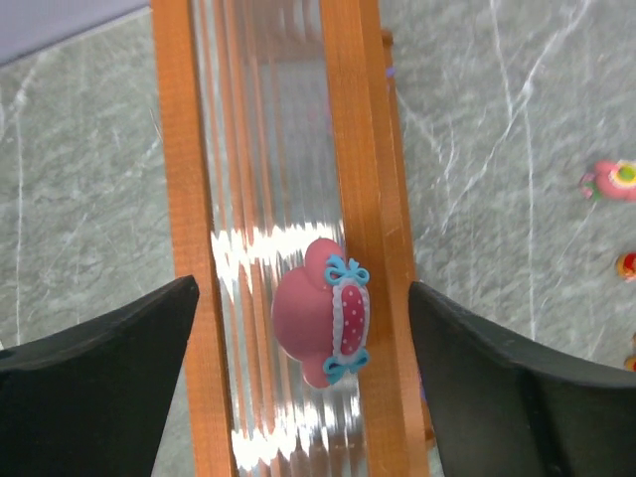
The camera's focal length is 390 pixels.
sideways offset of the rail at [364, 148] from fingertips ... 28 millimeters right
the pink toy at [324, 314] from gripper fingertips ... 16 millimeters
the rail at [364, 148] depth along approach from the fingertips ... 76 millimeters
